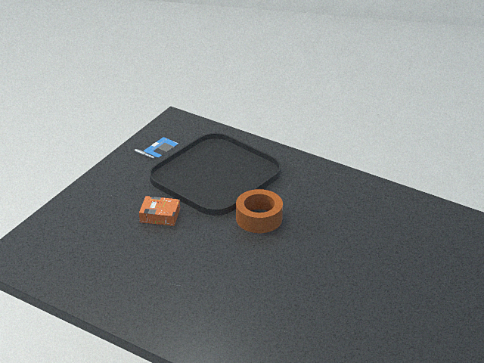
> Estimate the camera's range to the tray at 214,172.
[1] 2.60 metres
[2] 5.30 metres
[1] 2.60 metres
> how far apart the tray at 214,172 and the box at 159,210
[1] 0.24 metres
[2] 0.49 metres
[1] 0.24 metres
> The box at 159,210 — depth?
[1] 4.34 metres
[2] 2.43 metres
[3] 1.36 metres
[2] 2.43 metres
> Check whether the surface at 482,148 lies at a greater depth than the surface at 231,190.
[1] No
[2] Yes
[2] Yes
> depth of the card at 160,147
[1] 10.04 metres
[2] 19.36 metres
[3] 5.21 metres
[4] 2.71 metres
[4] 2.71 metres
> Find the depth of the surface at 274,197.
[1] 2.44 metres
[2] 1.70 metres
[1] 2.44 metres
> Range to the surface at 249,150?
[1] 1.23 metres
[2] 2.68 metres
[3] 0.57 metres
[2] 2.68 metres
